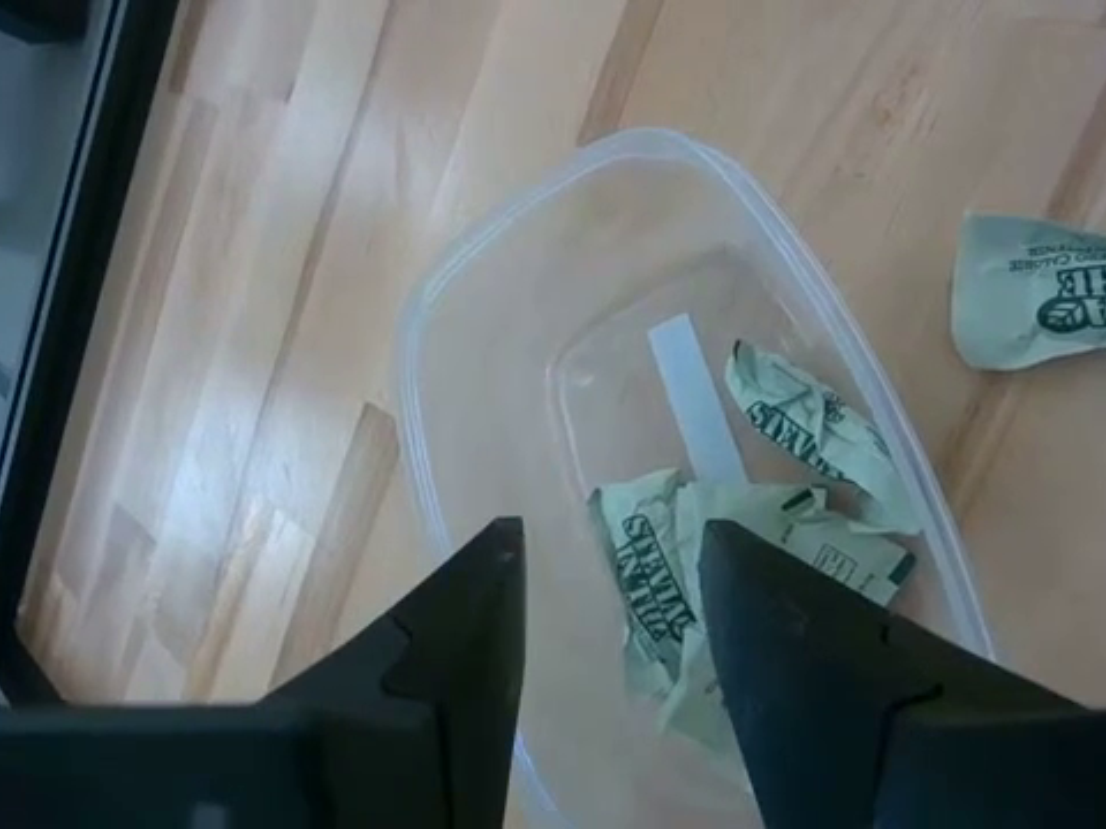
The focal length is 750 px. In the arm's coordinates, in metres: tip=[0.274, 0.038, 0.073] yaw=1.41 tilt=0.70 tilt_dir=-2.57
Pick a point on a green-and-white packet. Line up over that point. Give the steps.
Green-and-white packet: at (796, 411)
Spot straight below the gripper: (751, 543)
Error right in the picture ~ 0.017 m
Error up in the picture ~ 0.026 m
Picture right, in the arm's axes = (cos(yaw), sin(yaw)) = (cos(1.41), sin(1.41)) = (0.160, 0.987)
Picture up, in the arm's axes = (-sin(yaw), cos(yaw)) = (-0.987, 0.160)
Move = error right * picture right + error up * picture up = 0.017 * (0.160, 0.987) + 0.026 * (-0.987, 0.160) = (-0.023, 0.021) m
New position = tip + move = (0.274, 0.038) + (-0.023, 0.021) = (0.251, 0.059) m
Length of the move = sqrt((-0.023)**2 + 0.021**2) = 0.031 m
Already lined up (within 0.02 m)? 0.031 >= 0.02, so no
